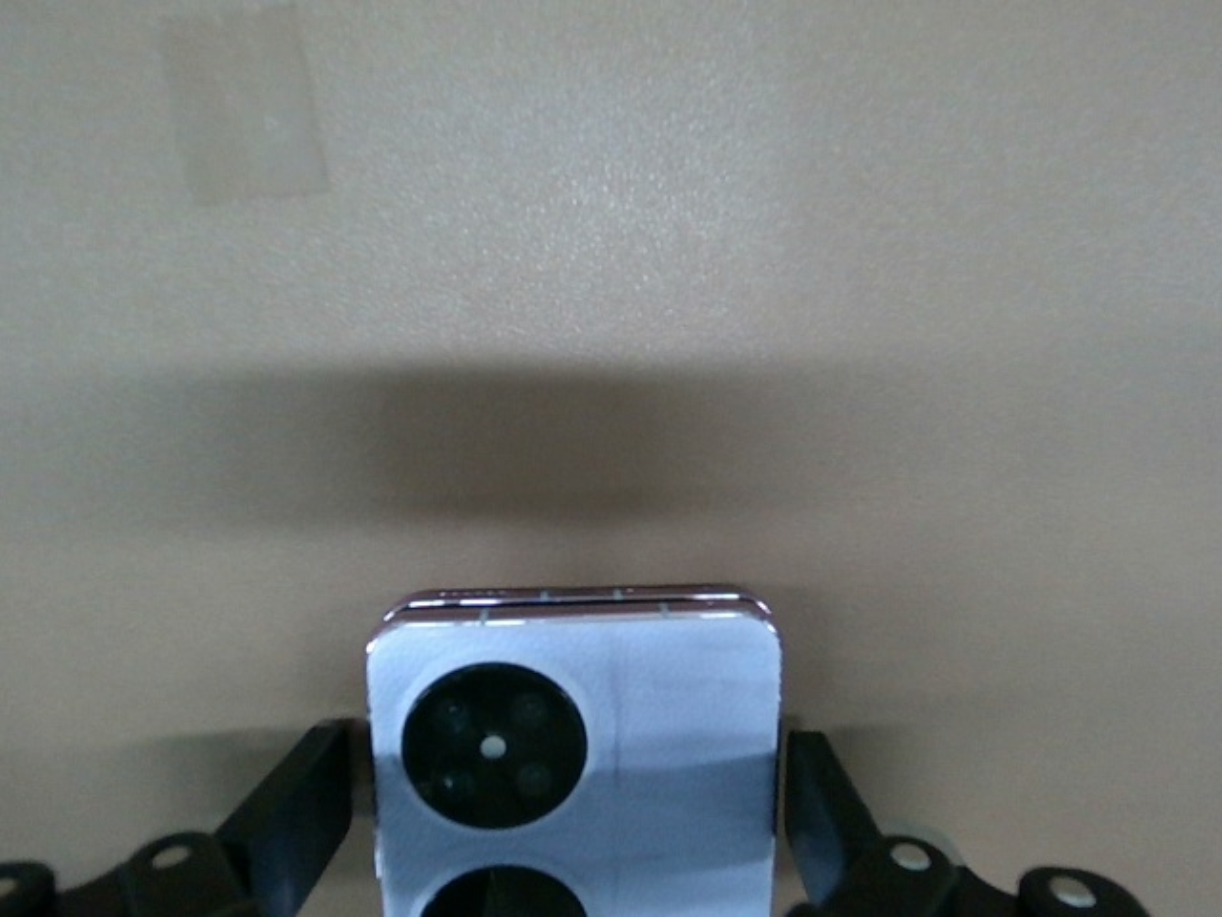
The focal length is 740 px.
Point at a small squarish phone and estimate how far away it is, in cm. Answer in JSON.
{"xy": [575, 740], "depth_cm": 13.3}
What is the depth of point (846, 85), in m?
0.129
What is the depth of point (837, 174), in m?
0.131
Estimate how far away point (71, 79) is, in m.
0.120
